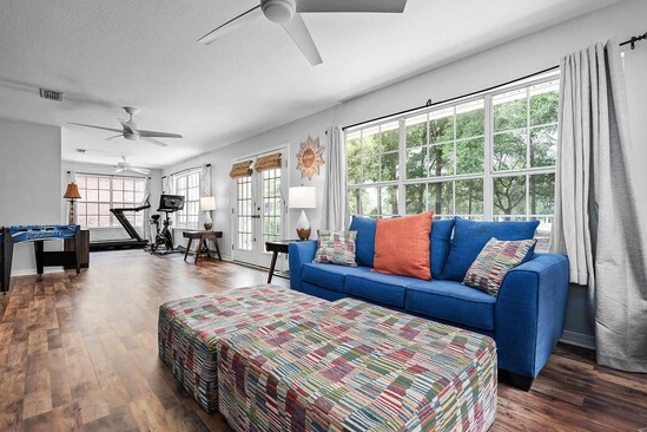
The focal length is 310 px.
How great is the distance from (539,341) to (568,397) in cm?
29

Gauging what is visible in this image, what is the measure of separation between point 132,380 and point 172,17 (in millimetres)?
2462

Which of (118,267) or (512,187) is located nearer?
(512,187)

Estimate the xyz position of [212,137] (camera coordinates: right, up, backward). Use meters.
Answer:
(-2.11, 1.50, -5.96)

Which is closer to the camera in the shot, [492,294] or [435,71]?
[492,294]

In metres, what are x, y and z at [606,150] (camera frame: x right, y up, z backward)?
(1.88, 0.44, -2.07)

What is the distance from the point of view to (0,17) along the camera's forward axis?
2.29m

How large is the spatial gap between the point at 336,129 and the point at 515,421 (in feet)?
11.2

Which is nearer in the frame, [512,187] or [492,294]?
[492,294]

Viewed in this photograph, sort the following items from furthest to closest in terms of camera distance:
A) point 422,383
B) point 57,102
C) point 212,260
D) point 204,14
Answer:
1. point 212,260
2. point 57,102
3. point 204,14
4. point 422,383

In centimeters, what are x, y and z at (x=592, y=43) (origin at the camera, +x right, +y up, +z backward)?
(197, 127, -228)

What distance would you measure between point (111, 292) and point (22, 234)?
1.39m

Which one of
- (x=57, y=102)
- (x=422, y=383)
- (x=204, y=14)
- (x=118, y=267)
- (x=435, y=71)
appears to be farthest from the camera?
(x=118, y=267)

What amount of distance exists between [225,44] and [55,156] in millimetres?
4265

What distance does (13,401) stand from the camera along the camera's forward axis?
1534mm

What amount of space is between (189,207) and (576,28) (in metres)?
8.19

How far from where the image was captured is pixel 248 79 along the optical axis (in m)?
3.44

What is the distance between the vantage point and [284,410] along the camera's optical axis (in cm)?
102

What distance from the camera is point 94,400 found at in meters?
1.55

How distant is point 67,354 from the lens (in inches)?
81.0

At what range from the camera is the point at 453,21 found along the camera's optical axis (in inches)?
93.9

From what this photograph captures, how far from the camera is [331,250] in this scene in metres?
3.07

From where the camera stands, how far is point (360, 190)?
3.96 metres
